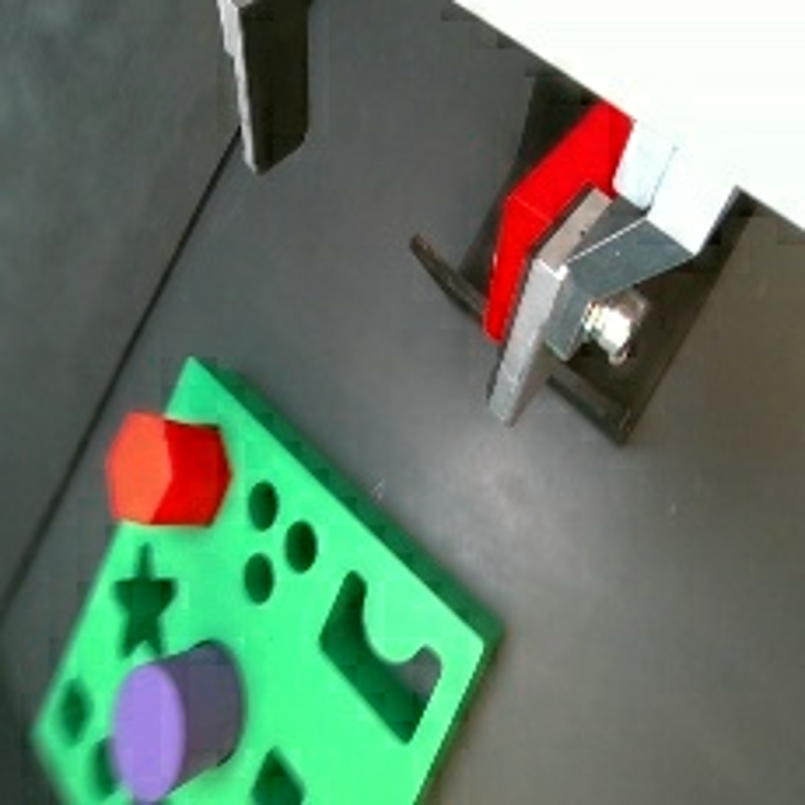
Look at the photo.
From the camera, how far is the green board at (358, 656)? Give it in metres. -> 0.315 m from the camera.
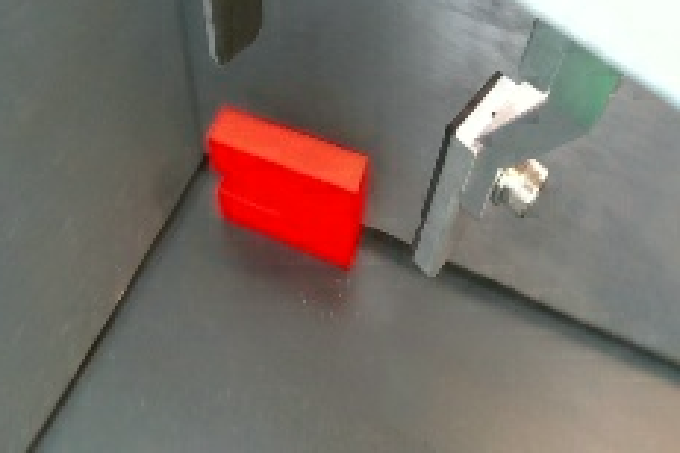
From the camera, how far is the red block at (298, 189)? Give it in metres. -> 0.291 m from the camera.
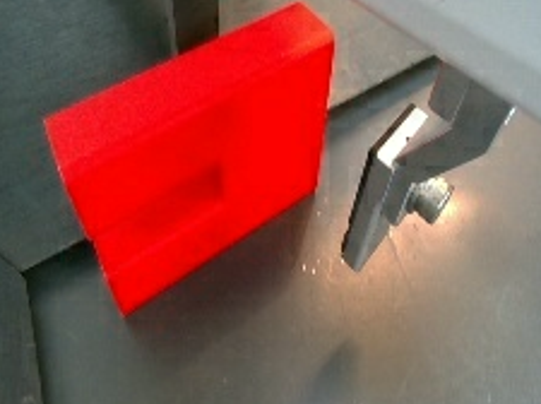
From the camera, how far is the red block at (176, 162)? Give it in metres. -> 0.128 m from the camera.
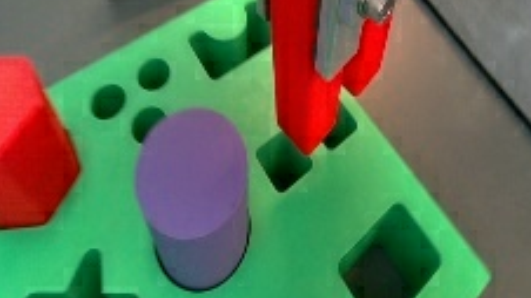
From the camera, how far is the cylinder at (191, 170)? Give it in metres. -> 0.163 m from the camera.
